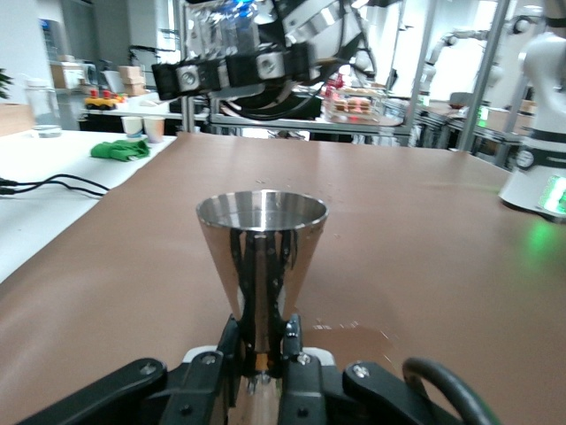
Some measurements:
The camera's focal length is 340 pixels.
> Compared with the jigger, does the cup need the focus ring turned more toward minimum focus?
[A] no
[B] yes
[A]
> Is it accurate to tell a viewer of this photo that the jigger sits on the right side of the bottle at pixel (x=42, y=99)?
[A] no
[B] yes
[B]
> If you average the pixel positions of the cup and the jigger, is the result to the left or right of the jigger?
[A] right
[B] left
[B]
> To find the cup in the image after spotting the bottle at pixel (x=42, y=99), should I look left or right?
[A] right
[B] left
[A]
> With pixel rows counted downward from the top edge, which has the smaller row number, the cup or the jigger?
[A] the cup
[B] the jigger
[A]
